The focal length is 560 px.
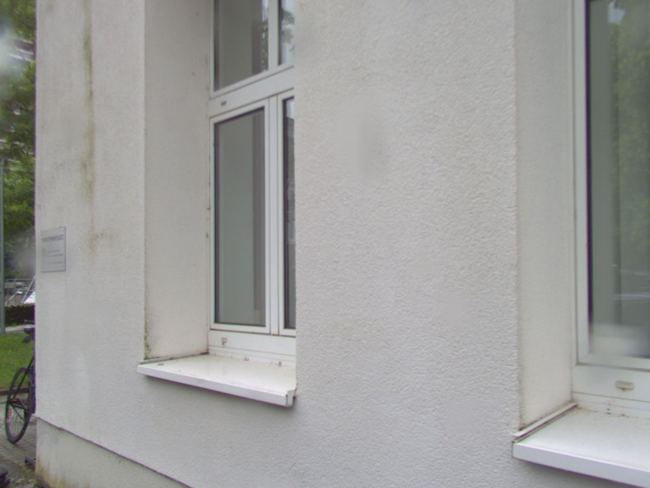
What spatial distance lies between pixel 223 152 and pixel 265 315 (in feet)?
3.35

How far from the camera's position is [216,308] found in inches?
123

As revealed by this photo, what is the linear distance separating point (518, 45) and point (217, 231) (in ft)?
6.52

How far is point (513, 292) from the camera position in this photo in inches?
57.7

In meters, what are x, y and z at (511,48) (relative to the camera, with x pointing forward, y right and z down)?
(1.58, 0.51, -0.52)

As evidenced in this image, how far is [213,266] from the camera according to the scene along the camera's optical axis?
124 inches

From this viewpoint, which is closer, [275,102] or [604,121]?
[604,121]

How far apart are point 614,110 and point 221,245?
2133 millimetres

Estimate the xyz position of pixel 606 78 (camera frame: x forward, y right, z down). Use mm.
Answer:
(1671, 819, -467)

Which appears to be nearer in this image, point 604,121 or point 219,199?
point 604,121

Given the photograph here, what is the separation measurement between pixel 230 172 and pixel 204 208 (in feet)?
0.95

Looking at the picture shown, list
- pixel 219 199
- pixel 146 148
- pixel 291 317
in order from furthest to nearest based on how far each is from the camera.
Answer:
1. pixel 291 317
2. pixel 219 199
3. pixel 146 148

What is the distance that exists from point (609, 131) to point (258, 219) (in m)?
2.25

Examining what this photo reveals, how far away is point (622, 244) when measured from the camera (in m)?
1.67

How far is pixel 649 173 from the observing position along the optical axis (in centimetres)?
165

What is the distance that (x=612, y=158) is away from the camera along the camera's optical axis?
1653 mm

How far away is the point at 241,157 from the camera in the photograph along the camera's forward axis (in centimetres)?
343

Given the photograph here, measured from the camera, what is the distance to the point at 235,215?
319 cm

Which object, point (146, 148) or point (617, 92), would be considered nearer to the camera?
point (617, 92)

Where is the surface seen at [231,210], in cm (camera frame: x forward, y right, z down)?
(322, -54, -19)

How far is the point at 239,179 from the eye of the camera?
3.40 m

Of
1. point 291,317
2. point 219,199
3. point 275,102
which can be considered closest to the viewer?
point 275,102

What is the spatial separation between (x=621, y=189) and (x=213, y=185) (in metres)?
2.12
